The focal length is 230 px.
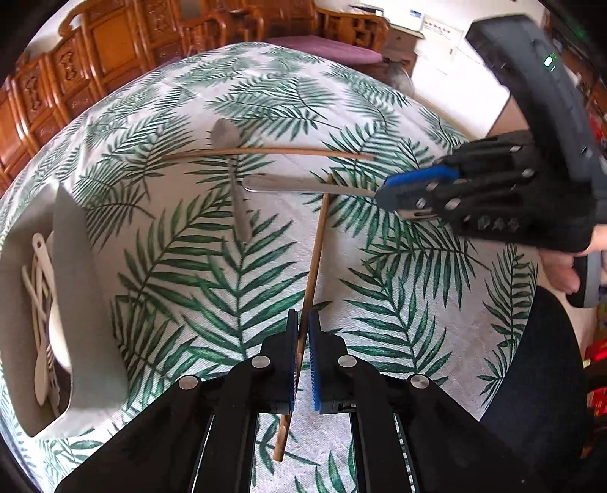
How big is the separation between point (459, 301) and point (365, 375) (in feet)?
0.427

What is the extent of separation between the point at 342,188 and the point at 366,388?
15.9cm

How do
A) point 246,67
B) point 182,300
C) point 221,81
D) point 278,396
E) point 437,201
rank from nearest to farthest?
point 278,396 < point 437,201 < point 182,300 < point 221,81 < point 246,67

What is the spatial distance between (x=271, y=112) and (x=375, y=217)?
0.182 m

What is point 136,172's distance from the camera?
0.608ft

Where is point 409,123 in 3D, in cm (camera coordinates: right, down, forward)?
(14.6, -18.5, 25.7)

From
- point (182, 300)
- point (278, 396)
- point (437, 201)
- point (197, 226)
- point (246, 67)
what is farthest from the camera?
point (246, 67)

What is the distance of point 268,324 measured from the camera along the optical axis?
135mm

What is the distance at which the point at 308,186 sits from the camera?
0.601 feet

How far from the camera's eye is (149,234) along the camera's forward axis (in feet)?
0.511

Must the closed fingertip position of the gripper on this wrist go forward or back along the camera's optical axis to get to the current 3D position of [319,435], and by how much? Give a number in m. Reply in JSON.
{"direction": "back", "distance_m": 0.024}

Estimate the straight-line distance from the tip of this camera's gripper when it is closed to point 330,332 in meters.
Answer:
0.020

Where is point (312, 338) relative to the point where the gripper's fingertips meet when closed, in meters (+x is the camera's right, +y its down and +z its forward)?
(0.004, -0.002, -0.038)

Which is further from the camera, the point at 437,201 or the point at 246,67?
the point at 246,67

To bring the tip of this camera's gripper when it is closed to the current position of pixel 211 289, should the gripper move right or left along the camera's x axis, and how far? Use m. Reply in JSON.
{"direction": "left", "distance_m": 0.059}

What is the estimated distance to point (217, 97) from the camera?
256mm

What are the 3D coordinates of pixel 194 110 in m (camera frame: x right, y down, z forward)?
(-0.144, -0.195, 0.239)

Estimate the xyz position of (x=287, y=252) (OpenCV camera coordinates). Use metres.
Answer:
(-0.010, -0.004, 0.157)

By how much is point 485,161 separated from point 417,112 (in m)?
0.237

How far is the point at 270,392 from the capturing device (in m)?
0.065

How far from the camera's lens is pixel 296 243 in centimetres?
16.1

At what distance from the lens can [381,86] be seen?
0.316m

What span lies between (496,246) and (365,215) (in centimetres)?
15.0

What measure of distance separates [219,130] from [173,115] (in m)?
0.119

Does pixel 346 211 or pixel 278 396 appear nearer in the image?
pixel 278 396

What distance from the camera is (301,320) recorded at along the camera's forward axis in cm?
13.3
